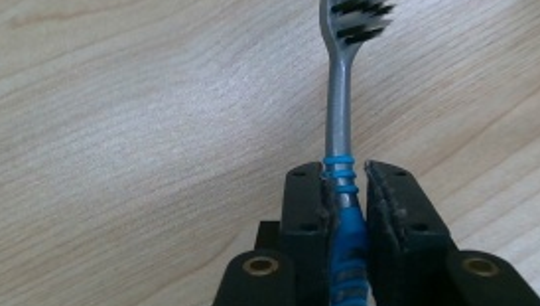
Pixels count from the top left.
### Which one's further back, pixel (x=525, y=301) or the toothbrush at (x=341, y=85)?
the toothbrush at (x=341, y=85)

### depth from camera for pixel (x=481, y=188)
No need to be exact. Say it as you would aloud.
one hundred twenty-five millimetres

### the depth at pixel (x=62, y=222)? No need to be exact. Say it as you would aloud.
one hundred thirty-five millimetres

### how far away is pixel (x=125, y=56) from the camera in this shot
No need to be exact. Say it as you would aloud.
one hundred forty-two millimetres

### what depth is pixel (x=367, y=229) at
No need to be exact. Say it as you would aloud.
ninety-two millimetres

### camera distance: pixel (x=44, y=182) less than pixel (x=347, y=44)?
no

